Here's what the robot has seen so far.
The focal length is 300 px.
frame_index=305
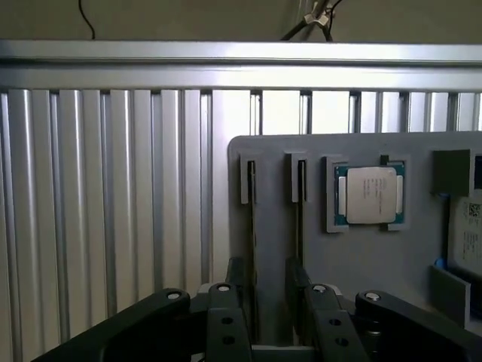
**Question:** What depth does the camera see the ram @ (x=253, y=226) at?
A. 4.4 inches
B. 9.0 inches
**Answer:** B. 9.0 inches

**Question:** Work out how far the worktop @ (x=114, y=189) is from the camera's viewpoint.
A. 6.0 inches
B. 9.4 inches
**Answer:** B. 9.4 inches

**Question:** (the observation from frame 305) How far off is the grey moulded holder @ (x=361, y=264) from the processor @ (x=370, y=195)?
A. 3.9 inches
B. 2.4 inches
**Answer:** B. 2.4 inches

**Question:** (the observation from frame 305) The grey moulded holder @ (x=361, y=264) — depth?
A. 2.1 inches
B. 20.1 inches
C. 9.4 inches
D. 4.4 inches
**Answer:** C. 9.4 inches

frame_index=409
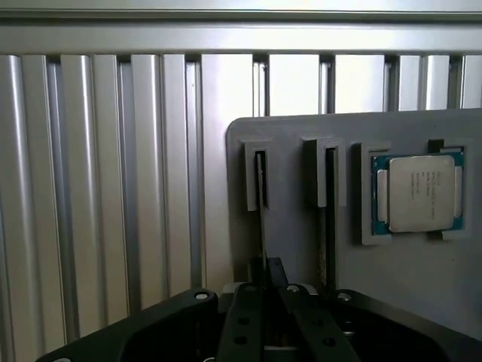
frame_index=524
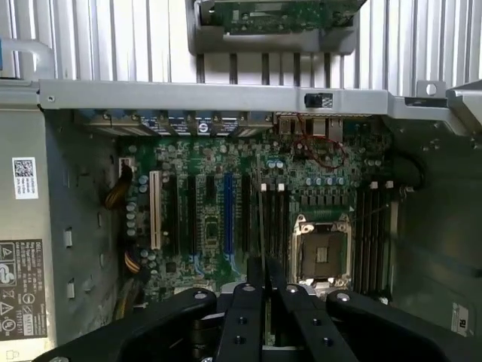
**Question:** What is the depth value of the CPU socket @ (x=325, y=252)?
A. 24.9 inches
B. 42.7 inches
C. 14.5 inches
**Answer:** C. 14.5 inches

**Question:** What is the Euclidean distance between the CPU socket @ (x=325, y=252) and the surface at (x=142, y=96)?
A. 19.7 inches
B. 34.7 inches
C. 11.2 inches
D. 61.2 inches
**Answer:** C. 11.2 inches

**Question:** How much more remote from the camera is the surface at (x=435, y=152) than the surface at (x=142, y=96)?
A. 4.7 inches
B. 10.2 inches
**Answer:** A. 4.7 inches

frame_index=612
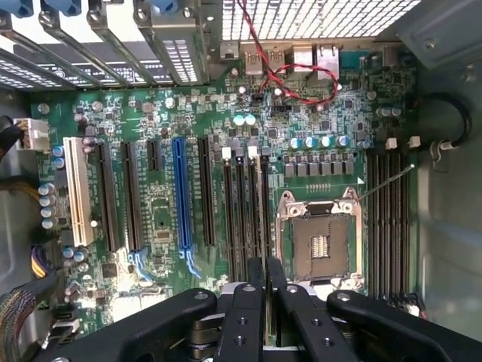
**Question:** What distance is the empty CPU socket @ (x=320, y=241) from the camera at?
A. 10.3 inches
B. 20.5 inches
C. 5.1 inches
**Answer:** A. 10.3 inches

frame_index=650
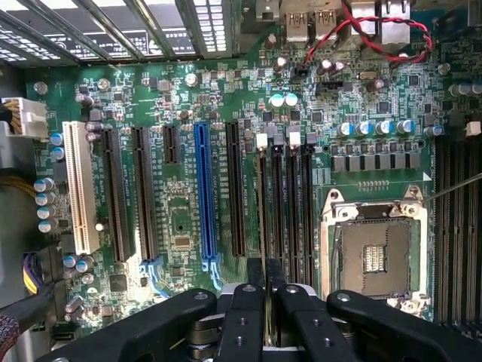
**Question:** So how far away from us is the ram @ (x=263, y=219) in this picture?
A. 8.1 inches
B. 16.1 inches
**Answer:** A. 8.1 inches

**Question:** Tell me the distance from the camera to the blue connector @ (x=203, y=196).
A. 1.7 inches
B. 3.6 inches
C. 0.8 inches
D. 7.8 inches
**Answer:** D. 7.8 inches

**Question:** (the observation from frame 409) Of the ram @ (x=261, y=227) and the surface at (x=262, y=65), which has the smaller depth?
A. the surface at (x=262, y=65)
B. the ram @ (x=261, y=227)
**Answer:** B. the ram @ (x=261, y=227)

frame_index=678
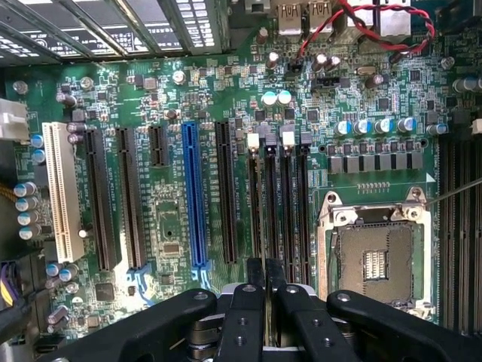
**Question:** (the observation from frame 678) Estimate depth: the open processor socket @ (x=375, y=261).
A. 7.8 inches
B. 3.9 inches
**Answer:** A. 7.8 inches

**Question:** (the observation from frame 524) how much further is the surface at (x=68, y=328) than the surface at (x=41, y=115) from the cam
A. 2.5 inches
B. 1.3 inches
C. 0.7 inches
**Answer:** B. 1.3 inches

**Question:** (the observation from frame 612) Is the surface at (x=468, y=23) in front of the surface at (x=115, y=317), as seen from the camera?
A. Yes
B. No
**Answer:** A. Yes

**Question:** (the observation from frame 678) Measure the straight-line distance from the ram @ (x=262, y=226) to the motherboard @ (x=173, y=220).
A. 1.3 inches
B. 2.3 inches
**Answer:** B. 2.3 inches

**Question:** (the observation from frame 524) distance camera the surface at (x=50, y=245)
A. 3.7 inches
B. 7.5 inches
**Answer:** B. 7.5 inches

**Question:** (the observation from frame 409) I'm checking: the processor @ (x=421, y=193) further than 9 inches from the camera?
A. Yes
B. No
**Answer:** B. No

